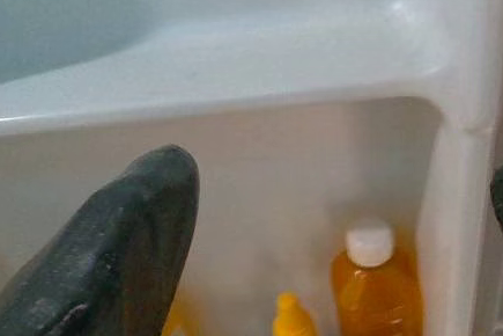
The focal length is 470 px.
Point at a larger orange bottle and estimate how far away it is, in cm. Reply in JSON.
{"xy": [375, 308], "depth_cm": 31.5}
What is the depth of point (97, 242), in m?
0.062
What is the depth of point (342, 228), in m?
0.323
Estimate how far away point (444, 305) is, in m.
0.266
